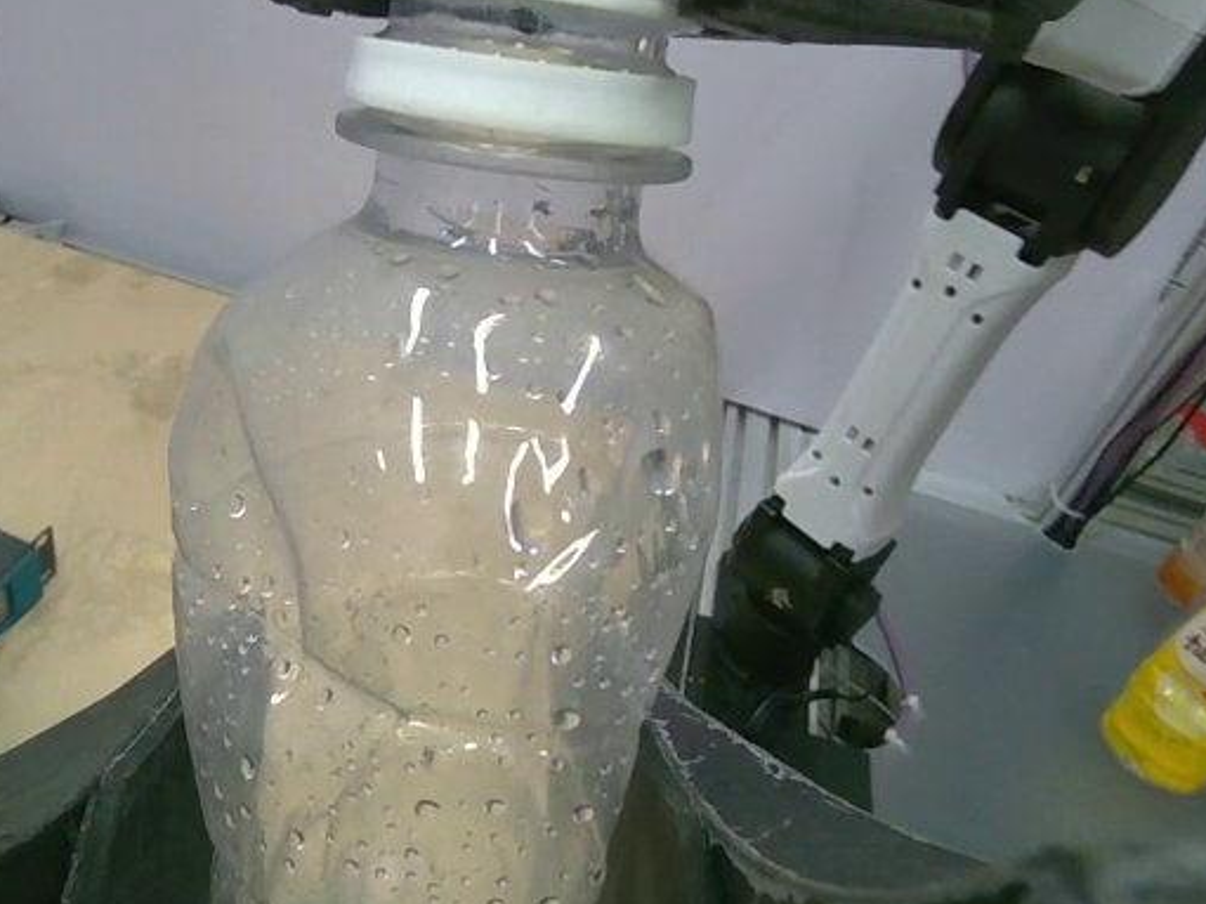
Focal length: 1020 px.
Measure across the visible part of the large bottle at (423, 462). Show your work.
True span ≈ 5.1 cm
Endpoints: (171, 462), (716, 462)
Apparent span = 716 − 171 = 545 px
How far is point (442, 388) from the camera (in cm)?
8.3
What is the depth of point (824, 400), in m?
0.898
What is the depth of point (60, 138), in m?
0.947
